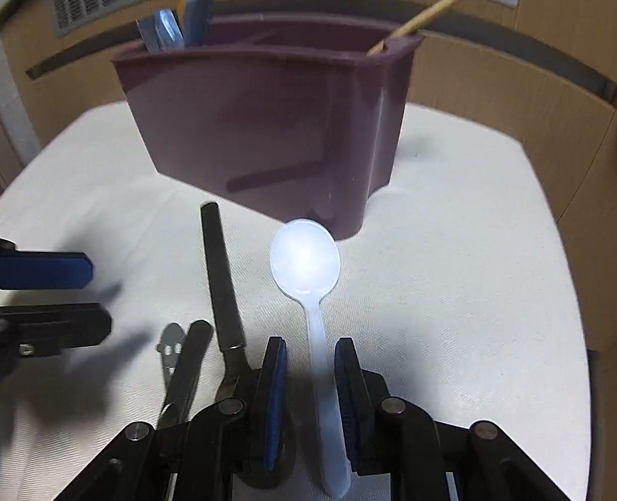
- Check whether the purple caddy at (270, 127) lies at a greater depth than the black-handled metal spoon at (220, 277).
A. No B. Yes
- A.
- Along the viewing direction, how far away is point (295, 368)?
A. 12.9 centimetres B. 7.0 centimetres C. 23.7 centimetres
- A.
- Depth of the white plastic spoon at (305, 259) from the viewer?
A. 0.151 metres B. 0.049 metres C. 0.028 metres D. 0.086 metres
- A.
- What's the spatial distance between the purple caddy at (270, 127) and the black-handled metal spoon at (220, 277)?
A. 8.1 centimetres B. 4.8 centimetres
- A.
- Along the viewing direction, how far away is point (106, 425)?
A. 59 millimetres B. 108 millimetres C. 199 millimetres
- B.
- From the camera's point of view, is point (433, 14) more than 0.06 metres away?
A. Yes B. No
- A.
